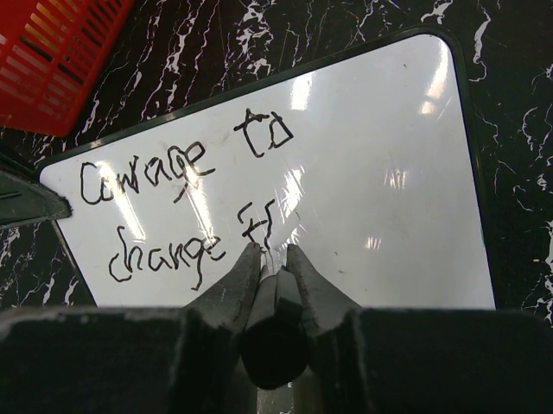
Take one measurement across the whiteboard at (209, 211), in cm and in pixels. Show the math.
Physical size ≈ 28.7 cm
Edge pixels: (64, 236), (471, 168)
Apparent size = sqrt((471 - 64)^2 + (236 - 168)^2) = 413 px
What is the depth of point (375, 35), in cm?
35.6
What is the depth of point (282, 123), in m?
0.202
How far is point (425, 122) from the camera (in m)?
0.185
